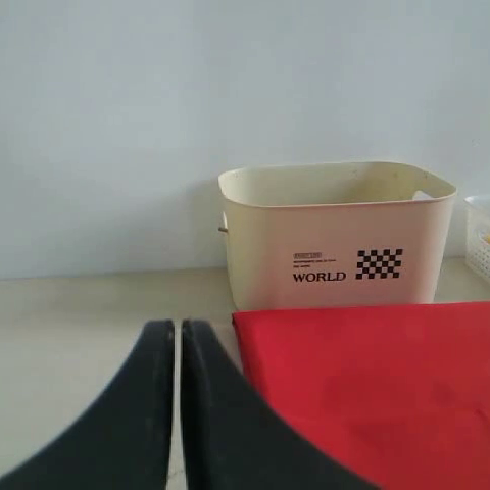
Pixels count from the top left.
* **the red cloth near 394,388 up/down from approach axis (gripper frame):** 8.3 inches down
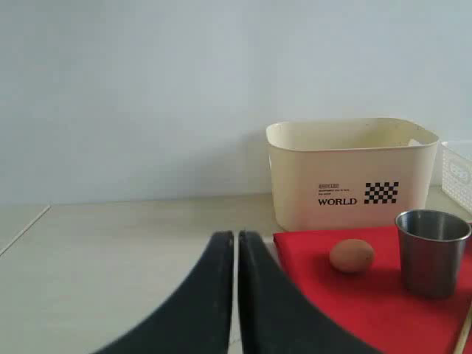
* **the red cloth near 369,302 up/down from approach axis (gripper frame):** 8.5 inches down
